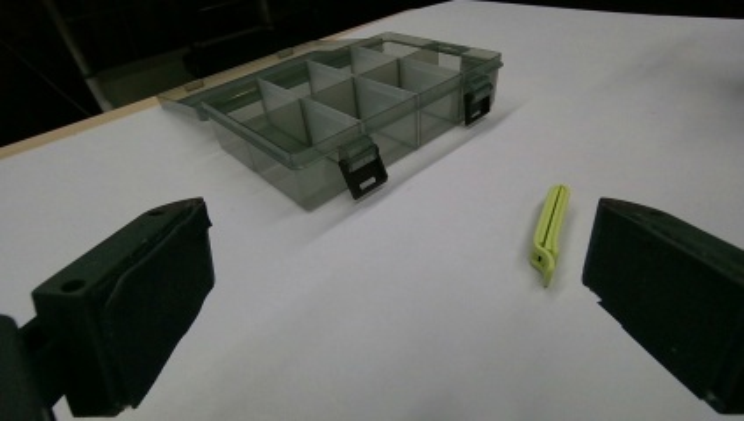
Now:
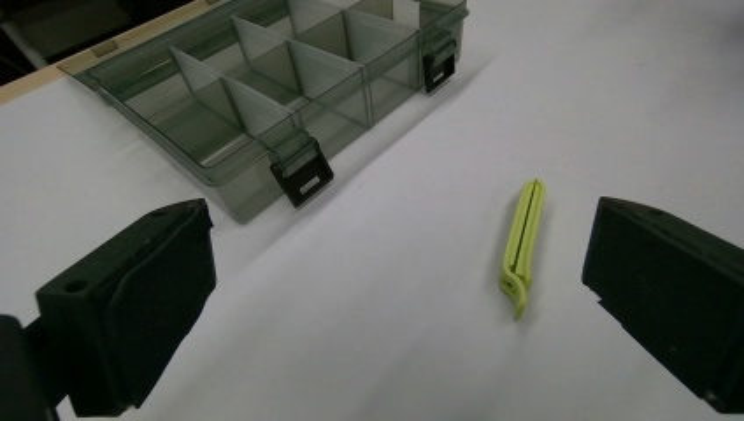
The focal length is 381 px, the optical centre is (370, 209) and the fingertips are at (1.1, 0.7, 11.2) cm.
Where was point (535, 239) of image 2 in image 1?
[560, 227]
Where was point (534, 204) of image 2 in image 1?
[560, 201]
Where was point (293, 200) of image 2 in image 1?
[354, 193]
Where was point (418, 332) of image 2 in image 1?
[460, 293]
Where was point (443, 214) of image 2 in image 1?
[480, 211]
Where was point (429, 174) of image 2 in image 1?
[467, 183]
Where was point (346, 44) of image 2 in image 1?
[398, 86]
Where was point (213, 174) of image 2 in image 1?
[295, 159]
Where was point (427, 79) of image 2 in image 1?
[466, 114]
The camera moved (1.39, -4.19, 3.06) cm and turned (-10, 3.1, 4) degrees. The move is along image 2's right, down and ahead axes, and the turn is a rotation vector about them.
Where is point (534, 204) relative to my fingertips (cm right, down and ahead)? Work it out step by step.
Same point in image 1: (560, 201)
Lens distortion: small
With the camera's turn undone = (560, 201) rotated by (10, -3.1, -4) degrees = (535, 122)
Parallax in y = 122 - 204 = -82 px
Pixels from centre = 122 - 209 = -87 px
Depth = (focal length · move down - pixels from centre · move ahead) / parallax = (381 · (-4.19) - (-87) · 3.06) / (-82) = (-1596.39 - (-266.22)) / (-82) = -1330.17 / (-82) = 16.2 cm
Right of the camera = (x - centre x) · depth / focal length = (534 - 370) · 16.2 / 381 = 7.0 cm
Down from the camera = (y - centre y) · depth / focal length = (204 - 209) · 16.2 / 381 = -0.2 cm
Offset = (right, down, depth) - fingertips = (7.0, -0.2, 16.2) - (1.1, 0.7, 11.2) = (5.9, -0.9, 5.0) cm
Is that point where the fingertips would close? no
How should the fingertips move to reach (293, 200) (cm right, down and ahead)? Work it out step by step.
Same point in image 1: (354, 193)
Lens distortion: small
With the camera's turn undone = (354, 193) rotated by (10, -3.1, -4) degrees = (329, 127)
Parallax in y = 127 - 200 = -73 px
Pixels from centre = 127 - 209 = -82 px
Depth = (focal length · move down - pixels from centre · move ahead) / parallax = (381 · (-4.19) - (-82) · 3.06) / (-73) = (-1596.39 - (-250.92)) / (-73) = -1345.47 / (-73) = 18.4 cm
Right of the camera = (x - centre x) · depth / focal length = (293 - 370) · 18.4 / 381 = -3.7 cm
Down from the camera = (y - centre y) · depth / focal length = (200 - 209) · 18.4 / 381 = -0.4 cm
Offset = (right, down, depth) - fingertips = (-3.7, -0.4, 18.4) - (1.1, 0.7, 11.2) = (-4.8, -1.1, 7.2) cm
Is that point where the fingertips would close? no
